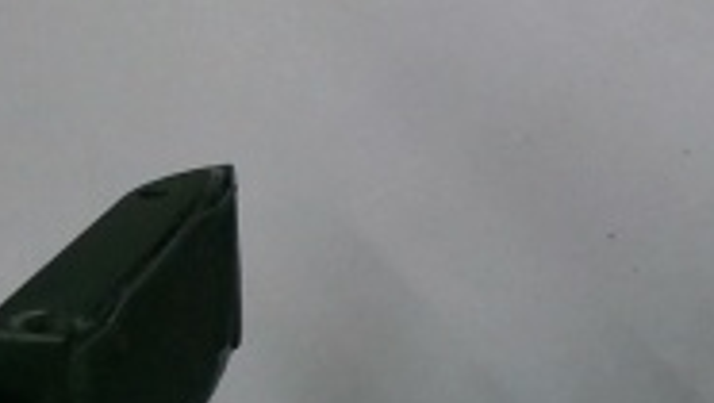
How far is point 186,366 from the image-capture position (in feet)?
0.27

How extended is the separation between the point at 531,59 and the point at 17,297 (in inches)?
4.52

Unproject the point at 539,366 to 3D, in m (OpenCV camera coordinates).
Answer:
(0.028, 0.025, 0.126)

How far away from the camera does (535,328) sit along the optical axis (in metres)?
0.13

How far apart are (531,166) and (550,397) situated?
43mm

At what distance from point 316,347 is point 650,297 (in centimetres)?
5.4

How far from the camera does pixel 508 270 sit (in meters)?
0.14

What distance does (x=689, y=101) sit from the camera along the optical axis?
149 millimetres

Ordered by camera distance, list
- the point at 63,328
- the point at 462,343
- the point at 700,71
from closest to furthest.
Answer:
the point at 63,328
the point at 462,343
the point at 700,71

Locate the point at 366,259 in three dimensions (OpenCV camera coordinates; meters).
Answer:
(0.002, 0.010, 0.142)

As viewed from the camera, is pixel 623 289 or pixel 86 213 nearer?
pixel 623 289

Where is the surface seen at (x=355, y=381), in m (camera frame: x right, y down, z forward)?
(0.000, 0.027, 0.131)

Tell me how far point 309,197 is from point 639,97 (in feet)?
0.21

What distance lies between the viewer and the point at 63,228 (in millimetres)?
157

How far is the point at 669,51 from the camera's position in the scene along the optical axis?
0.16 metres

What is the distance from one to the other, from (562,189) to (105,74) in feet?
0.32

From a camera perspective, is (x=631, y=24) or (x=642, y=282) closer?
(x=642, y=282)

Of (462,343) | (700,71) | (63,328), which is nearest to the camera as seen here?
(63,328)

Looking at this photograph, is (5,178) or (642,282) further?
(5,178)

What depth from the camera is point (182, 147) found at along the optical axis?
16.3 centimetres

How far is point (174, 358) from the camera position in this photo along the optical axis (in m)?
0.08

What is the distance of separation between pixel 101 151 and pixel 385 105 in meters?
0.06

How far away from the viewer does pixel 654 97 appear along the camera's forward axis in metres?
0.15
